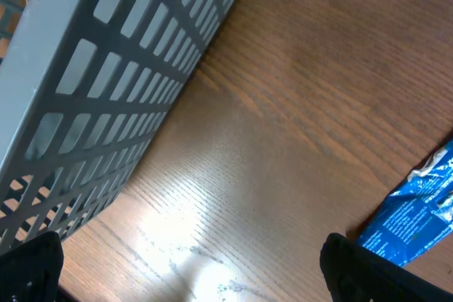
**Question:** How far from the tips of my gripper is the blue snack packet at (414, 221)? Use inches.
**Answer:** 11.6 inches

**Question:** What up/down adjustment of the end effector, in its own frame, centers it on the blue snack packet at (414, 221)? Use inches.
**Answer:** 4.4 inches down

